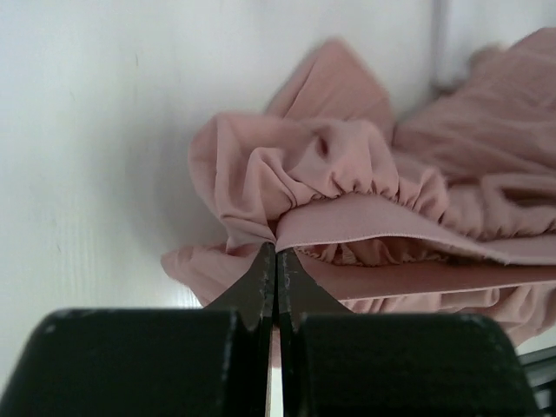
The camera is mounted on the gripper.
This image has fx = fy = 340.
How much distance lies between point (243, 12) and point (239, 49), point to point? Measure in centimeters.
3.1 cm.

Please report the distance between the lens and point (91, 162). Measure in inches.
9.5 in.

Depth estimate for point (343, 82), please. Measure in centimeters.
29.5 cm.

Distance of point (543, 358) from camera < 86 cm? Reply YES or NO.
YES.

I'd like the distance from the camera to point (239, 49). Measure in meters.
0.273 m.

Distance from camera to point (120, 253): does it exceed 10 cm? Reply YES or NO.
YES.

